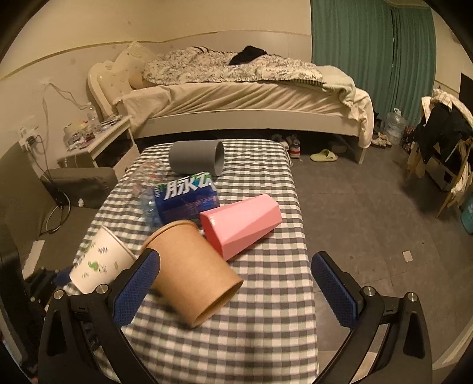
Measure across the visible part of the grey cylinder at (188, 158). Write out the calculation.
True span ~ 11.3 cm
Edge pixels: (168, 158), (224, 158)
Span in the image = 224 - 168 = 56 px
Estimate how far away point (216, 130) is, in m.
1.243
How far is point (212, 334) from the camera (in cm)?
16.5
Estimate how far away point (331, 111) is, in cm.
103.5
